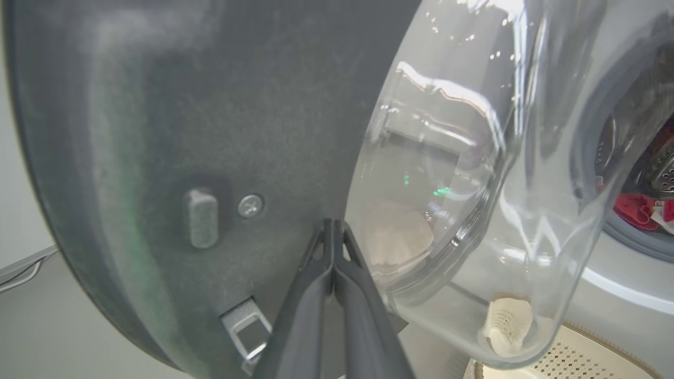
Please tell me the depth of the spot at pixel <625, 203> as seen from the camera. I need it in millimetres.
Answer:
369 millimetres
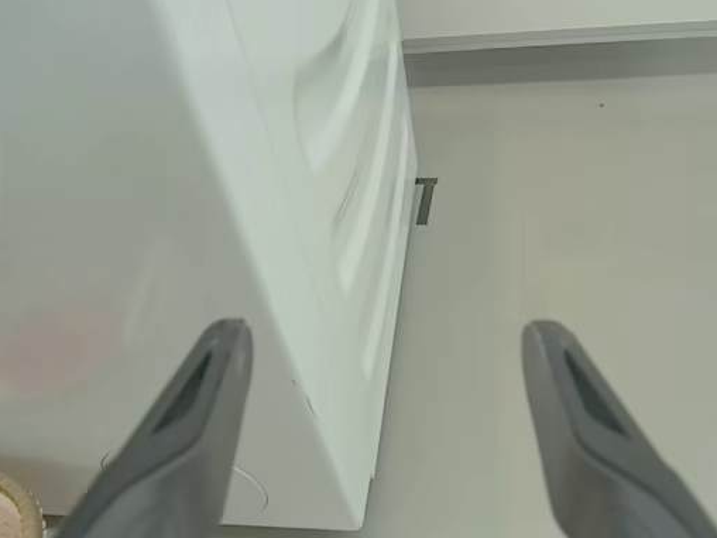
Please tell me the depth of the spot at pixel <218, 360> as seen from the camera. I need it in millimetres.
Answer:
99 millimetres
